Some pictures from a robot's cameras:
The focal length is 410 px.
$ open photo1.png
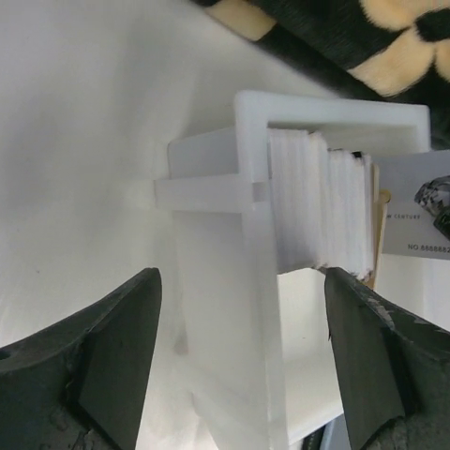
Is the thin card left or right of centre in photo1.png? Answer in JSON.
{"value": "right"}
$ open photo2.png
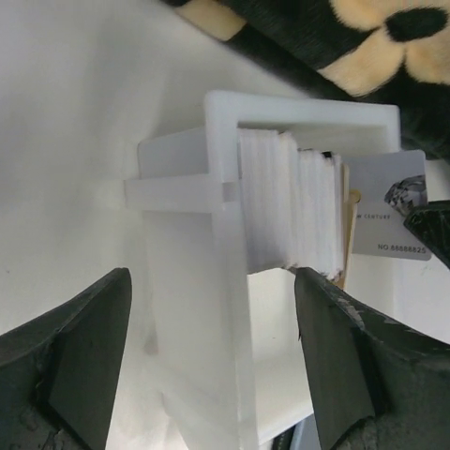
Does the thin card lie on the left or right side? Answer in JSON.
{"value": "right"}
